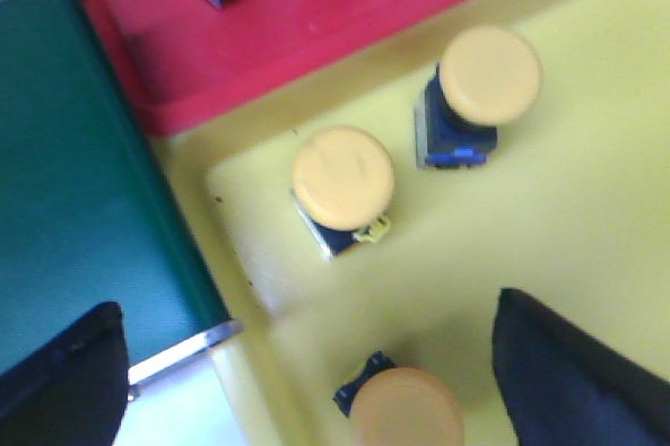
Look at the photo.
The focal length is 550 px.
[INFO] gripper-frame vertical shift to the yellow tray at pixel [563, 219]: down 4.1 cm
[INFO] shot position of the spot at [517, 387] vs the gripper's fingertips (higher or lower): lower
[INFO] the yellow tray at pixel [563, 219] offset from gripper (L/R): right 12.3 cm
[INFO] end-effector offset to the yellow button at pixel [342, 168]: right 1.0 cm; up 0.6 cm; forward 9.3 cm
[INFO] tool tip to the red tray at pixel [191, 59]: 20.9 cm
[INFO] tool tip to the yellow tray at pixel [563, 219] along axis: 15.5 cm
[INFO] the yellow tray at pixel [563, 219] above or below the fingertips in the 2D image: above
